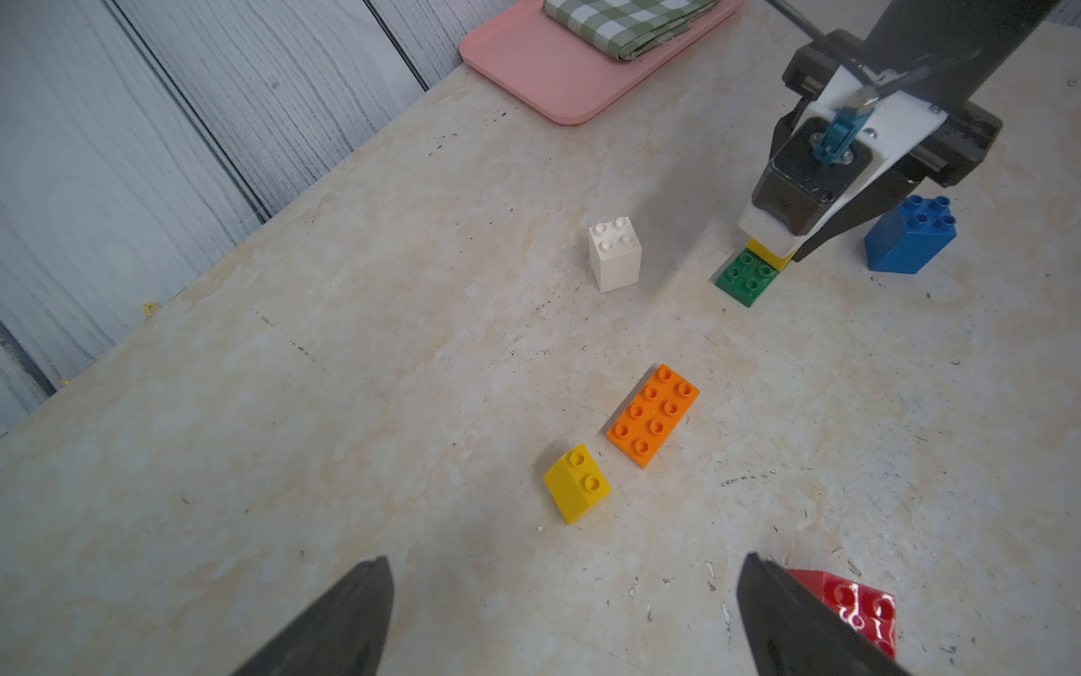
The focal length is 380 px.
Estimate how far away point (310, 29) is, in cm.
34.8
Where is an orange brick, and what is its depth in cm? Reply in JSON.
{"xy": [659, 407], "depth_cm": 25.0}
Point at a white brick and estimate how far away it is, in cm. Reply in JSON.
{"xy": [617, 247], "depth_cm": 27.2}
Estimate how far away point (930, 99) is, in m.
0.178
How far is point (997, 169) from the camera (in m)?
0.320
